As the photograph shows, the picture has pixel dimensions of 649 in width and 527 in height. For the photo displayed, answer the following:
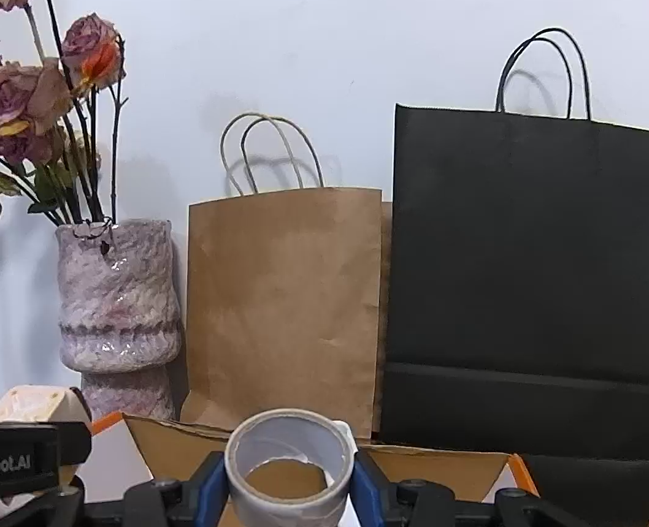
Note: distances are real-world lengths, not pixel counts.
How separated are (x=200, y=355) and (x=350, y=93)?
31.4 centimetres

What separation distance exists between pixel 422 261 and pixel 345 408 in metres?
0.143

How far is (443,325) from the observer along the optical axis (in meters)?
0.330

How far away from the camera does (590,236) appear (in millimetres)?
302

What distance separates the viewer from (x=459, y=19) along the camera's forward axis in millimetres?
424

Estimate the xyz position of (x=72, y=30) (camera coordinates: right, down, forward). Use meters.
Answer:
(-0.205, -0.213, 0.313)

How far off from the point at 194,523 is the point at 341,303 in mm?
313

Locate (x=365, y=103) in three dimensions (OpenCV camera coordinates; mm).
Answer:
(43, -167, 453)

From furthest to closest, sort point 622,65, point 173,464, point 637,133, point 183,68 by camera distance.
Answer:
point 183,68, point 622,65, point 173,464, point 637,133

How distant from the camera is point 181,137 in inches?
19.93

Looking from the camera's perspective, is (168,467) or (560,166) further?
(168,467)

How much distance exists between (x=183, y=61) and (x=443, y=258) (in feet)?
1.295

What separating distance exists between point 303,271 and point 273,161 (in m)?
0.144

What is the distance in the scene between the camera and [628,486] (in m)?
0.280

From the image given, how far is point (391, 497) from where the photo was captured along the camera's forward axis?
96 mm

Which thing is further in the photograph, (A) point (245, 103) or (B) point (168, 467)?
(A) point (245, 103)

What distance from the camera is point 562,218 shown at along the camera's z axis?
309 mm

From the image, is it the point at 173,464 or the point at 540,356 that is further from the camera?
the point at 173,464

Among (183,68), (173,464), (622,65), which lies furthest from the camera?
(183,68)

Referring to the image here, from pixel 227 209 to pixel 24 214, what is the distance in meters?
0.379

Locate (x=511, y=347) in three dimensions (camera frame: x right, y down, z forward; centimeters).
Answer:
(14.0, 5.7, 31.6)

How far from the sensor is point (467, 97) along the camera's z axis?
1.398 feet

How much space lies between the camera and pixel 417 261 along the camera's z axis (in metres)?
0.337
